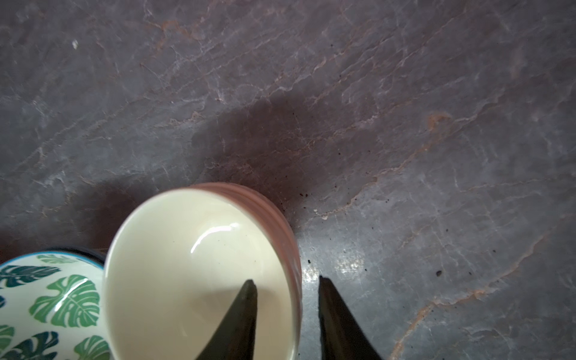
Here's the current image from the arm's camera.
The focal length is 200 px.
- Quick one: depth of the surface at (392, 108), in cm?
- Somewhere near 17.8 cm.
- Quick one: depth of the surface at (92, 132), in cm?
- Somewhere near 20.0 cm.
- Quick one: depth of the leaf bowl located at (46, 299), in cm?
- Somewhere near 17.1 cm.
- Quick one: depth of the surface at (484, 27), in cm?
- Somewhere near 17.0 cm.
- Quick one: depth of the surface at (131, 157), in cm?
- Somewhere near 19.8 cm.
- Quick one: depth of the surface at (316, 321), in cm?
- Somewhere near 19.2 cm.
